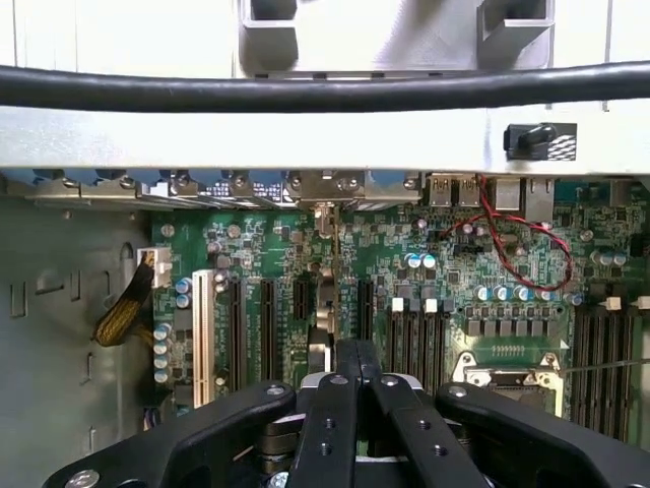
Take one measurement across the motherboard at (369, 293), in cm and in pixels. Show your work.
Real size ≈ 30.2 cm
Opposite edges: (170, 279), (641, 313)
Size in the image = sqrt((641 - 170)^2 + (313 - 279)^2) = 472 px
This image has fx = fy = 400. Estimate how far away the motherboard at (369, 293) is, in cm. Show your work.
Depth = focal length * real size / size in the image = 400 * 30.2 / 472 = 25.6 cm
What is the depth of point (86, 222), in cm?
19.6
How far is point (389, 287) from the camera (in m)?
0.258
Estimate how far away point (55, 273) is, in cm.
17.3
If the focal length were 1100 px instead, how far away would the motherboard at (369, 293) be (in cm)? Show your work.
Depth = focal length * real size / size in the image = 1100 * 30.2 / 472 = 70.4 cm
